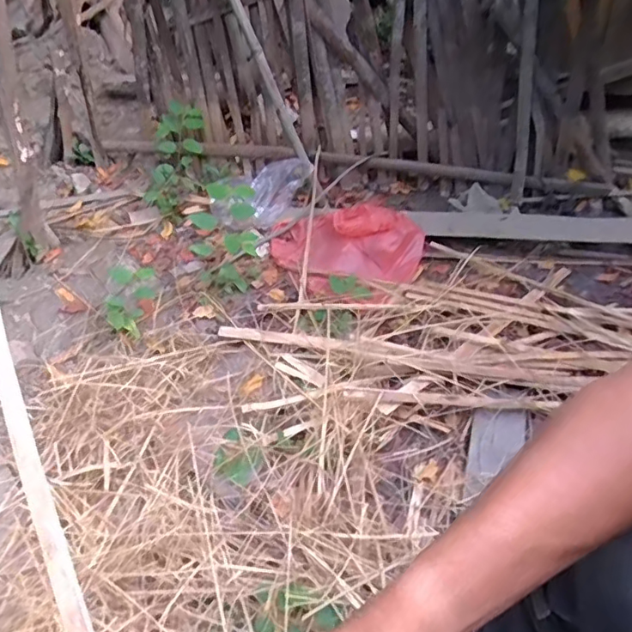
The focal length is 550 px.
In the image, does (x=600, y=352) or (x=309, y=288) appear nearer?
(x=600, y=352)

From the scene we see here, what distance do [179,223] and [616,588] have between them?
1378mm

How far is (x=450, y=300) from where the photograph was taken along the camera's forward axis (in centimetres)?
123.7

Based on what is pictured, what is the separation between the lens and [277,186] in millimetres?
1573

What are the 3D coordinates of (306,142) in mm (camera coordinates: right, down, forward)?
(-26, -502, 1576)

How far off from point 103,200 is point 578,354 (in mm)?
1282

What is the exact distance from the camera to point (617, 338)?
115.5 centimetres

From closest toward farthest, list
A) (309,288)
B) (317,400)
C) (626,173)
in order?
(317,400) < (309,288) < (626,173)

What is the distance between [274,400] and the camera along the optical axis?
1.04 metres

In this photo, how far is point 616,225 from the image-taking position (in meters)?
1.35

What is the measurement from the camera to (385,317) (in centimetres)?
119.9

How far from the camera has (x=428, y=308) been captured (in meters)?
1.23

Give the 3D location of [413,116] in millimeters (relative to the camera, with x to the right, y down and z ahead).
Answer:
(264, -540, 1479)

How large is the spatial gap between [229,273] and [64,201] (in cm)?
58.2

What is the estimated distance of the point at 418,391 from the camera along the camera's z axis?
101.8 cm

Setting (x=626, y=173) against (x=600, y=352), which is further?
(x=626, y=173)

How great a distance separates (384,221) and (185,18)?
0.74 metres

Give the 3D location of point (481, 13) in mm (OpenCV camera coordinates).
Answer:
(366, -671, 1210)

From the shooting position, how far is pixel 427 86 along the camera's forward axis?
140.5 centimetres

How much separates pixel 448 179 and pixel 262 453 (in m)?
0.97

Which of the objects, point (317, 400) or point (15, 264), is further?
point (15, 264)

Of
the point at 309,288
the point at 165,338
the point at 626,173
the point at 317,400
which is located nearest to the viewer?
the point at 317,400

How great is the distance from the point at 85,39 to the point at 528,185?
1616 millimetres
